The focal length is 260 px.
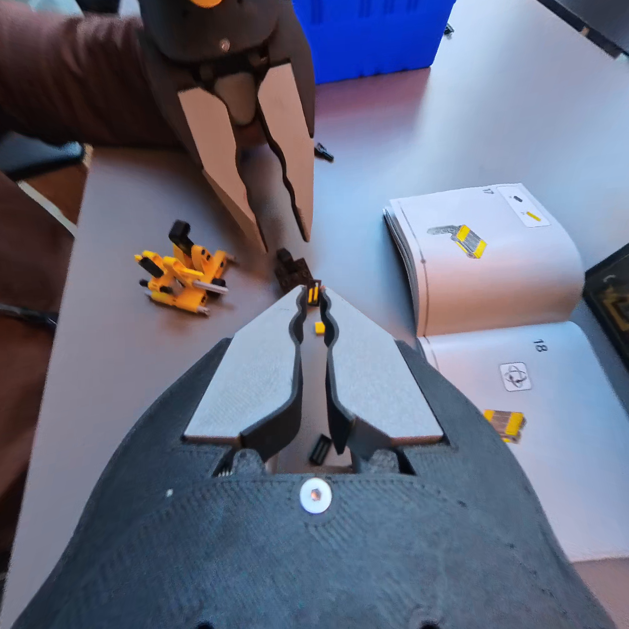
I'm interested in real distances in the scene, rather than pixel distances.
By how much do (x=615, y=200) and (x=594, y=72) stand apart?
188 millimetres

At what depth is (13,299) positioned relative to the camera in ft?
0.757

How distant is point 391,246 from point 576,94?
27.2cm

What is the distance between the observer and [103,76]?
0.775 ft

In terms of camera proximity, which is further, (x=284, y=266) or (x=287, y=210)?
(x=287, y=210)

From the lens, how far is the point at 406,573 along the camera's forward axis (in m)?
0.041

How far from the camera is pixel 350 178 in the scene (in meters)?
0.247

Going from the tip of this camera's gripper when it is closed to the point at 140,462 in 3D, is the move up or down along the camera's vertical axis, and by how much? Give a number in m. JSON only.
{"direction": "down", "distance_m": 0.047}

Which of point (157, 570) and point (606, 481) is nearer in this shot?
point (157, 570)

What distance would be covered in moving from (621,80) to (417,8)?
225mm

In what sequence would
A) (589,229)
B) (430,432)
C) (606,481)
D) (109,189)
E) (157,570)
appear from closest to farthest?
(157,570), (430,432), (606,481), (589,229), (109,189)

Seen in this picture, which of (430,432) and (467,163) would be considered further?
(467,163)

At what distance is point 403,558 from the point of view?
0.042m

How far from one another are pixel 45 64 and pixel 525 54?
49.7 cm

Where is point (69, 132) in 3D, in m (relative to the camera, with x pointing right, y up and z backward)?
(-0.259, 0.193, -0.279)

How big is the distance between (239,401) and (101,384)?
17.2 centimetres

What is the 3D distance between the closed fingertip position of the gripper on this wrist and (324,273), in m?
0.058

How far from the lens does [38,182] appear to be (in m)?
0.748

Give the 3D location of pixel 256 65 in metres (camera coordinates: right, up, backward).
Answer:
(-0.034, 0.146, -0.155)

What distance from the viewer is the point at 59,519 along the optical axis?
15.3 centimetres

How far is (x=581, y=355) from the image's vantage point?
0.530 ft

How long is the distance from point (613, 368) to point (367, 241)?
17.6 cm

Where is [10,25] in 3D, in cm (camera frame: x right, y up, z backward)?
(-27.0, 25.6, -23.4)

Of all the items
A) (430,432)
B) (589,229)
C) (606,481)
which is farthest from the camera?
(589,229)

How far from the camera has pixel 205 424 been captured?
6.6cm

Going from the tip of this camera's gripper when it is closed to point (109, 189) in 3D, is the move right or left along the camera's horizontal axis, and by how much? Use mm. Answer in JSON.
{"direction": "left", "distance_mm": 205}

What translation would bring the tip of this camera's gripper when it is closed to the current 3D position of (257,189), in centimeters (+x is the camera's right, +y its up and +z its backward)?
(-5.3, 10.4, -9.6)
